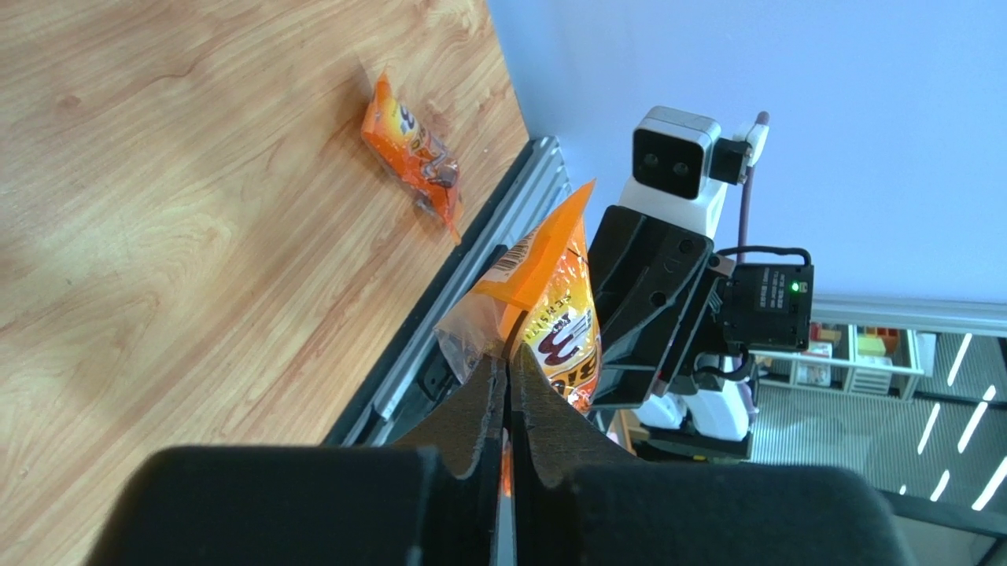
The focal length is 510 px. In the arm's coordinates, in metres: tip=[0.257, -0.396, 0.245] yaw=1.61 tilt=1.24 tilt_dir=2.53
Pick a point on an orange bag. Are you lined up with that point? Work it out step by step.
Orange bag: pixel (414, 154)
Spot straight below the gripper: (120, 314)
Offset right in the image ~ 0.194 m
Offset up in the image ~ 0.120 m
Image right, in the arm's axes = (cos(yaw), sin(yaw)) = (cos(1.61), sin(1.61)) = (-0.039, 0.999)
Image up, in the arm's axes = (-sin(yaw), cos(yaw)) = (-0.999, -0.039)
Move = offset right * image right + offset up * image up = 0.194 * (-0.039, 0.999) + 0.120 * (-0.999, -0.039) = (-0.127, 0.189) m
Goal = tip + move = (0.257, -0.396) + (-0.127, 0.189) = (0.130, -0.207) m
Length of the move = sqrt((-0.127)**2 + 0.189**2) = 0.228 m
Lined up (within 0.02 m)? 0.228 >= 0.02, so no
